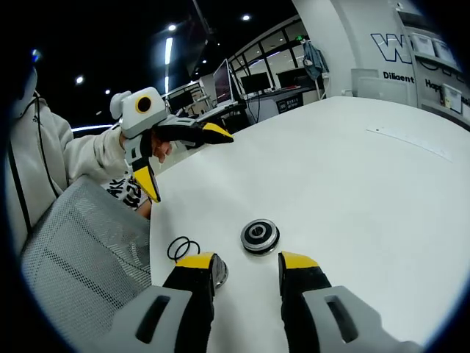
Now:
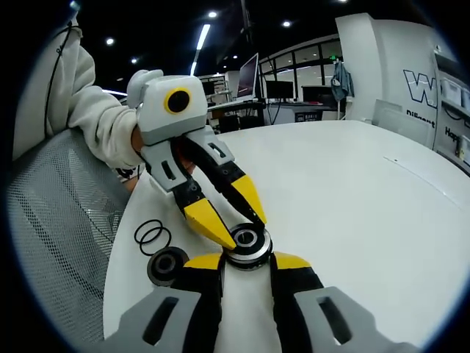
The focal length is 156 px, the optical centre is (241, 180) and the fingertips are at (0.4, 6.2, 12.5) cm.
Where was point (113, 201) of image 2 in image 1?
[130, 230]
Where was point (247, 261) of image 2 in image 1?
[261, 248]
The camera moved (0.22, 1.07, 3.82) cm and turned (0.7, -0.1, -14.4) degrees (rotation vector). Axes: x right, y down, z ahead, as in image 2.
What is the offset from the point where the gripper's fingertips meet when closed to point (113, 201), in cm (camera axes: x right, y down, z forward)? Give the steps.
Match in image 1: (130, 230)
Lens distortion: too large to triangulate
Estimated depth ≈ 21.0 cm
Right of the camera ≈ -23.3 cm
Down from the camera ≈ 3.7 cm
From the fingertips = (right, down, depth) - fingertips = (-23.3, 3.7, 21.0) - (0.4, 6.2, 12.5) = (-23.7, -2.5, 8.5) cm
Is that point where the fingertips would close? no
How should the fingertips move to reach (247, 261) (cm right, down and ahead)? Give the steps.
Match in image 1: (261, 248)
Lens distortion: small
With the camera's turn undone = (261, 248) rotated by (-0.7, 0.1, 14.4) degrees = (244, 253)
Parallax in y = 253 - 261 = -8 px, too small to triangulate
Estimated depth ≈ 10.8 cm
Right of the camera ≈ 0.5 cm
Down from the camera ≈ 6.2 cm
From the fingertips = (right, down, depth) - fingertips = (0.5, 6.2, 10.8) - (0.4, 6.2, 12.5) = (0.1, 0.0, -1.7) cm
Is that point where the fingertips would close? yes
